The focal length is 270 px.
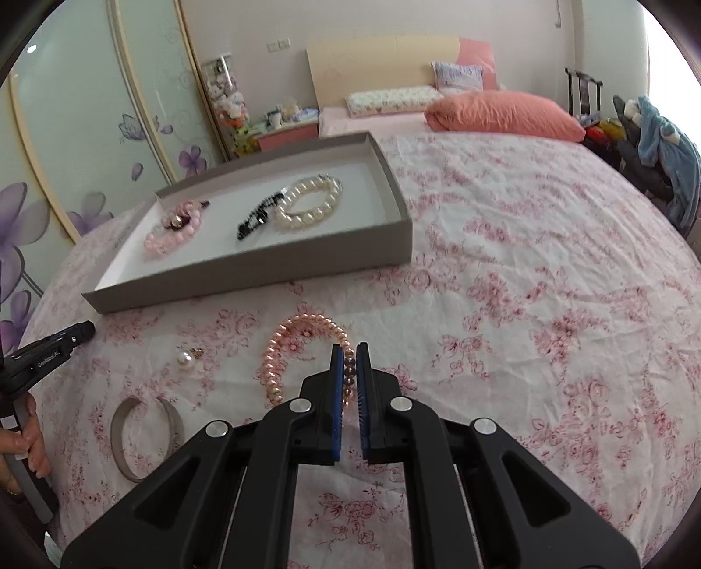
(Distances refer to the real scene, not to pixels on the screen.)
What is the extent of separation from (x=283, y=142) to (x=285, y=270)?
74.29 inches

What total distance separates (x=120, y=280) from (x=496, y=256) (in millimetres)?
381

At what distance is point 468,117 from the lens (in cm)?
83.9

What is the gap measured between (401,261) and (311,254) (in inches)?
2.31

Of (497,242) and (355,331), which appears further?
(497,242)

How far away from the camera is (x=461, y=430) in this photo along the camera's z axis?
66 mm

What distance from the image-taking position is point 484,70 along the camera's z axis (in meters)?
1.454

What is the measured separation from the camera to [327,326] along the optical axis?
153 millimetres

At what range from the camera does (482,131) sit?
855mm

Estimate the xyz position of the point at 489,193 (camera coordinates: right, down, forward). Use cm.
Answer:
(13.5, -8.8, 22.6)

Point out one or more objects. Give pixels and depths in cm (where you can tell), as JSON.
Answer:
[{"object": "pearl earring", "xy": [186, 359], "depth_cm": 14.4}, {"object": "metal cuff", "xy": [132, 438]}, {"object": "grey tray", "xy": [263, 272], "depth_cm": 17.4}, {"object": "pink pearl bracelet", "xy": [285, 346]}, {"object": "bed", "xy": [526, 263], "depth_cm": 16.2}]

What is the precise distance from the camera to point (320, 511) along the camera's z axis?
0.288ft

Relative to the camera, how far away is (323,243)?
16.0 cm

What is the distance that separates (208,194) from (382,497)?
14.95 inches

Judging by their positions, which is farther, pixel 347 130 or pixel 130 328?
pixel 347 130

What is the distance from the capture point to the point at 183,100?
1.321 m

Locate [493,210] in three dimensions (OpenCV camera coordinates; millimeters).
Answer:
(126, -65, 207)

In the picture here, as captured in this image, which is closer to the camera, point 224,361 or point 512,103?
point 224,361
